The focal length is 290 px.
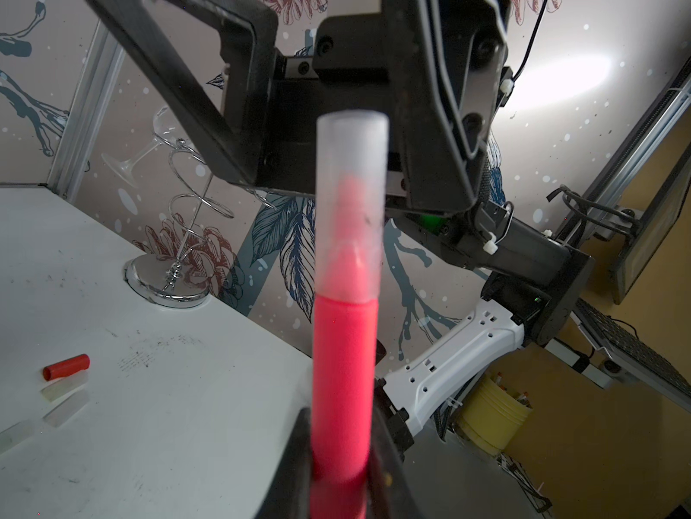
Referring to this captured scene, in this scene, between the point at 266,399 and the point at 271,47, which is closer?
the point at 271,47

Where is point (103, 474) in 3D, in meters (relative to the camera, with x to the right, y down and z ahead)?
(-0.235, 0.194, 0.279)

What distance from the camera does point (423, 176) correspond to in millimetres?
87

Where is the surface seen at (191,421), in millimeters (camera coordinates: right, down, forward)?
(-199, 193, 373)

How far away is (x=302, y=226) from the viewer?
2.123 ft

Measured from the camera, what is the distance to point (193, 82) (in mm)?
89

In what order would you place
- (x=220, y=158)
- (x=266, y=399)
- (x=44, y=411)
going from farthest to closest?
1. (x=266, y=399)
2. (x=44, y=411)
3. (x=220, y=158)

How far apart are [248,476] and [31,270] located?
41.7 centimetres

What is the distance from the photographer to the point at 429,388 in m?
0.369

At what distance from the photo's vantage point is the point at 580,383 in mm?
728

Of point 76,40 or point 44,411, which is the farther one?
point 76,40

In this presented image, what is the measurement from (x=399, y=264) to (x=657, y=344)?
626mm

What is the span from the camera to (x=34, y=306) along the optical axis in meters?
0.374

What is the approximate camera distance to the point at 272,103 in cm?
12.9

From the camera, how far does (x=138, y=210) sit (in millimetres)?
665

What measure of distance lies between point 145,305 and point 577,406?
975 mm

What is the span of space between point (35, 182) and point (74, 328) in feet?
1.485

